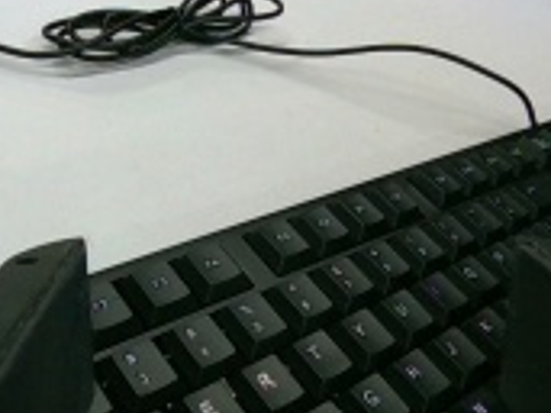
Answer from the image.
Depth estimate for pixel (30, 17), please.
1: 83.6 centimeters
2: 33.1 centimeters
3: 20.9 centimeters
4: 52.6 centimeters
2
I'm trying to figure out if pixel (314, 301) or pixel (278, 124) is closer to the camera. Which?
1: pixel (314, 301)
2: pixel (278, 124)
1
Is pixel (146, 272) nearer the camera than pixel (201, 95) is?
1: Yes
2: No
1
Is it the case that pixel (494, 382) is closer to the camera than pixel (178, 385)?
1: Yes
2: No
2
